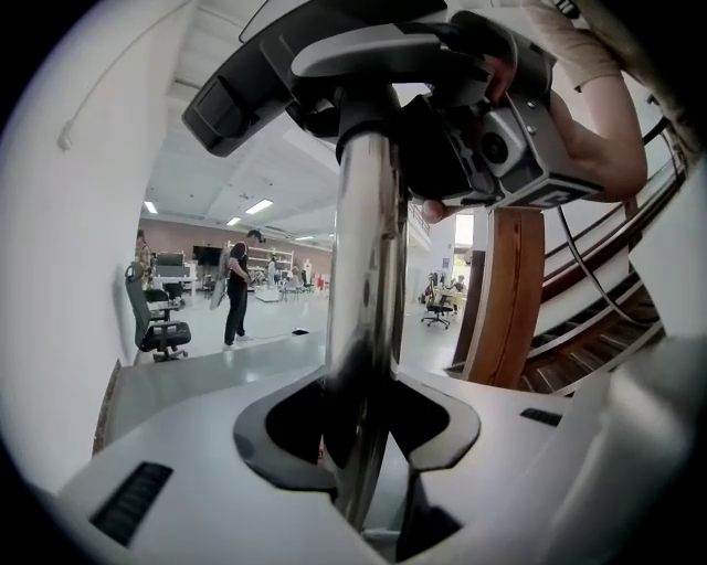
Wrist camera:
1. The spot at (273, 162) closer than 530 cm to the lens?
Yes
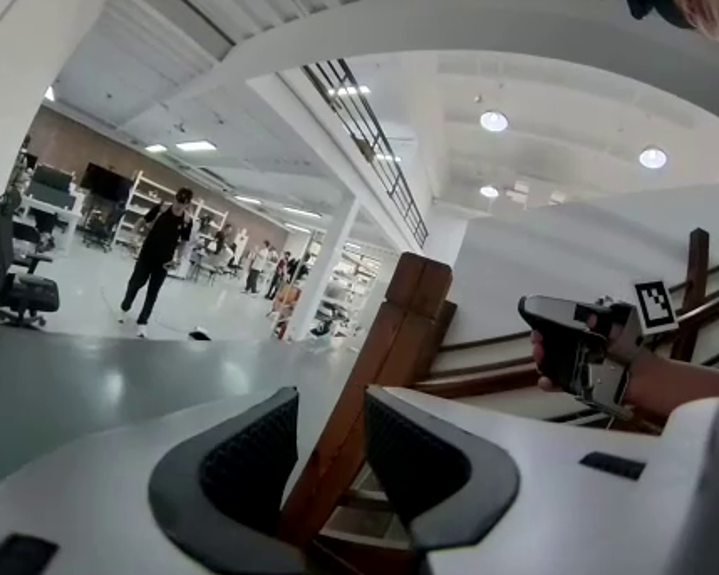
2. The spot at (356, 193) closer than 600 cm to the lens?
Yes
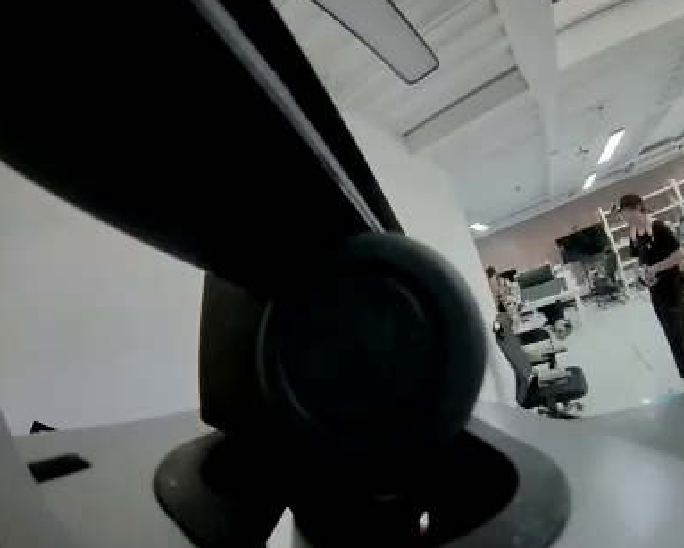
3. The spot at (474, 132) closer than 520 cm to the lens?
Yes
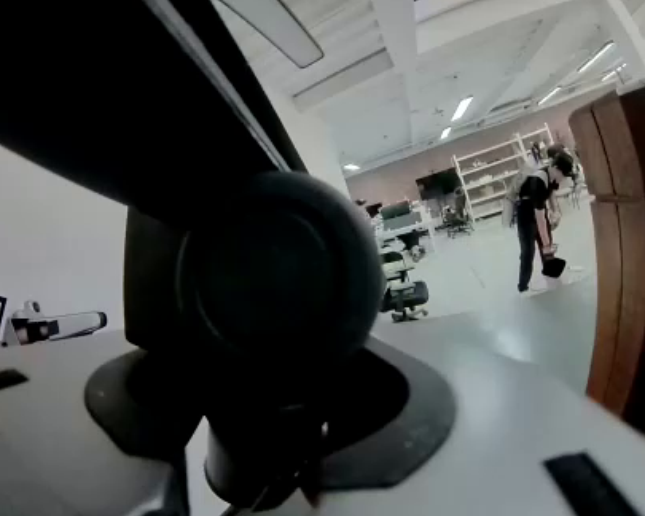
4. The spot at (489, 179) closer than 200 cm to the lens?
No
